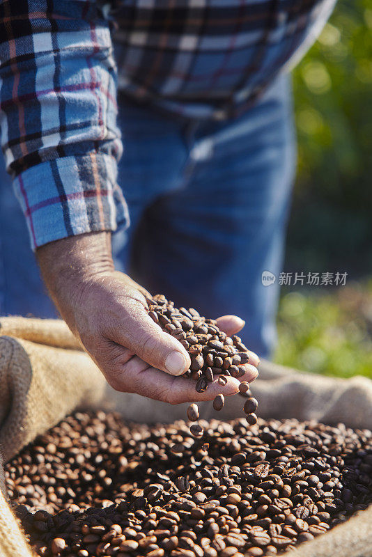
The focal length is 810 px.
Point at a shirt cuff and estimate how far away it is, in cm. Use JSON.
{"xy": [70, 197], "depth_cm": 70.9}
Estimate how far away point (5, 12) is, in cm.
71.0
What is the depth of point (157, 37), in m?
0.907
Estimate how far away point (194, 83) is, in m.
0.971
